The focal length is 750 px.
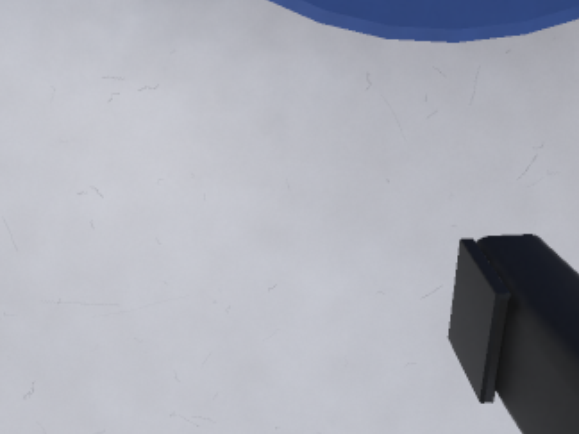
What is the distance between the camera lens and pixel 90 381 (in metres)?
0.236

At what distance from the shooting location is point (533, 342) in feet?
0.285

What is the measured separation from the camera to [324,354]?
24.0 centimetres

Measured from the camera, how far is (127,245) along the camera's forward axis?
0.215 m

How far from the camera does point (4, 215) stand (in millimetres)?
206

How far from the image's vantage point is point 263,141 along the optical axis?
0.670 feet

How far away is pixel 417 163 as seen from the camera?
21.2 cm

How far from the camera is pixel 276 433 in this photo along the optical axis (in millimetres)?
253
